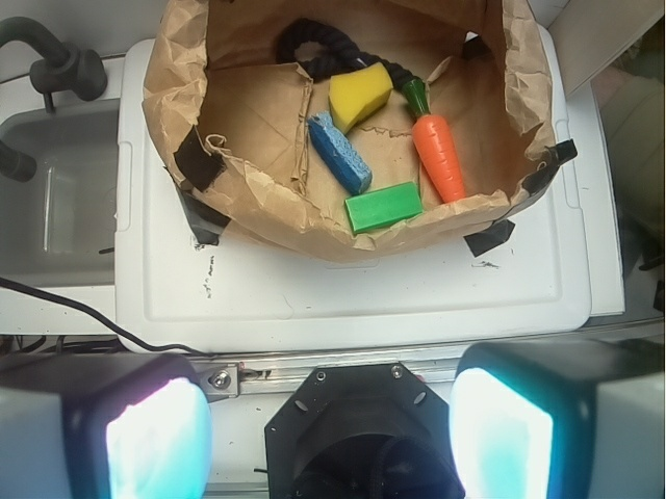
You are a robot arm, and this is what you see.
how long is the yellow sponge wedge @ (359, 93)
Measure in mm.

53 mm

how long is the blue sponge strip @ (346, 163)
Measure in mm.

72 mm

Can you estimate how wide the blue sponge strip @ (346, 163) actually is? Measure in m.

0.025 m

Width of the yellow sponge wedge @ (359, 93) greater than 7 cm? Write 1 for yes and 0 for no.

0

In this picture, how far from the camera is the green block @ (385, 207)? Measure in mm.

283 mm

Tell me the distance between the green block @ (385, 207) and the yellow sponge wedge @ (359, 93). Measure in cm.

9.6 cm

